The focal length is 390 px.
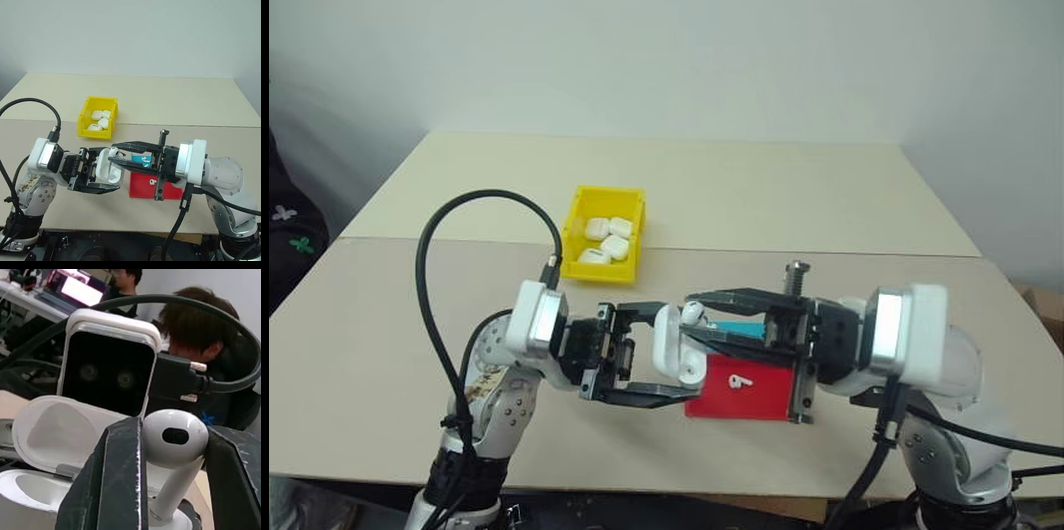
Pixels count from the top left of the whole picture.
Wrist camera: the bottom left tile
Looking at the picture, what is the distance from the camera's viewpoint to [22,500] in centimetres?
10.7

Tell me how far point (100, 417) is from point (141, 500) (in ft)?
0.358

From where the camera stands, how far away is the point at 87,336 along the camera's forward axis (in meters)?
0.181

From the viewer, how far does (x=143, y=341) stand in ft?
0.595

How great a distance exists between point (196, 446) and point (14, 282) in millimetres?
1894

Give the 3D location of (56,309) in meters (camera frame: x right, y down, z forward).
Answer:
(-0.337, -0.411, 1.827)

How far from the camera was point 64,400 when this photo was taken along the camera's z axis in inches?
6.63

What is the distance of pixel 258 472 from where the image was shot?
7.0 cm

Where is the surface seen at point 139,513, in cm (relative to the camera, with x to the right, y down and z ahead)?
(0.2, 1.8, 6.2)

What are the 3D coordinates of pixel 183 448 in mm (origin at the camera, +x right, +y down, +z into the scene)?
(13, 12, 96)

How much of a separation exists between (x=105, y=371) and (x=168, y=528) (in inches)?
3.52

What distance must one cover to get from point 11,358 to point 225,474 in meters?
0.195

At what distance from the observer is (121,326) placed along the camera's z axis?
185mm

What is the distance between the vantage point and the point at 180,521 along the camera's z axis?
0.409 feet

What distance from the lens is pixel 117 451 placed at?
0.254 ft

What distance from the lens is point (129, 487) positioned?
6.7cm
